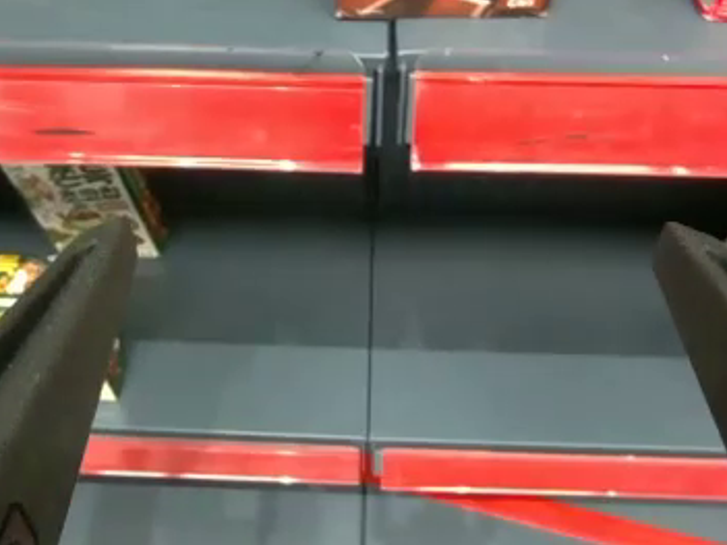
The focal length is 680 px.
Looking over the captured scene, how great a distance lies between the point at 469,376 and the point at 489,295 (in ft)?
0.317

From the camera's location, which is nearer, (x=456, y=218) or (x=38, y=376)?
(x=38, y=376)

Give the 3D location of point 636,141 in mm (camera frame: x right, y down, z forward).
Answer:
(117, -56, 292)

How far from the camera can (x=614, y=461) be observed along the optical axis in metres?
0.617

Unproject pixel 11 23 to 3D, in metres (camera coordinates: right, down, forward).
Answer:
(-0.150, -0.106, 0.281)

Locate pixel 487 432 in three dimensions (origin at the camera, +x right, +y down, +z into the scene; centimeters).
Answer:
(11.4, 14.7, 63.2)

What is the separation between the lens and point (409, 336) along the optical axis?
683mm

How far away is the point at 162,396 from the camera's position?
63.8cm

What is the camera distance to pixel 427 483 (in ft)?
2.092

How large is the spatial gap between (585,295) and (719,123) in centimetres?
44.6

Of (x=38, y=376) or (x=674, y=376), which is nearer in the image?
(x=38, y=376)

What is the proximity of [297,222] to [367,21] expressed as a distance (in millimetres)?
474

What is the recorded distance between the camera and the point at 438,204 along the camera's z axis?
76.6cm

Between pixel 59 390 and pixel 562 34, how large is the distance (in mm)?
262

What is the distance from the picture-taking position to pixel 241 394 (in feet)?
2.106

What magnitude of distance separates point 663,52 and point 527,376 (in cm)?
42.9

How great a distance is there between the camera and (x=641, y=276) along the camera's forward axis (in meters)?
0.729

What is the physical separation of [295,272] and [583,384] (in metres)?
0.309

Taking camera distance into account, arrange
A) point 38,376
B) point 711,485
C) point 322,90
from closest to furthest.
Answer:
1. point 38,376
2. point 322,90
3. point 711,485

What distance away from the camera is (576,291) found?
0.719m

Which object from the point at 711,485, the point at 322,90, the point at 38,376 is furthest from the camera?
the point at 711,485

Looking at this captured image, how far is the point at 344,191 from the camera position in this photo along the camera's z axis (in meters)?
0.750

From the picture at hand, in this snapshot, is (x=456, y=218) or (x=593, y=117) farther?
(x=456, y=218)
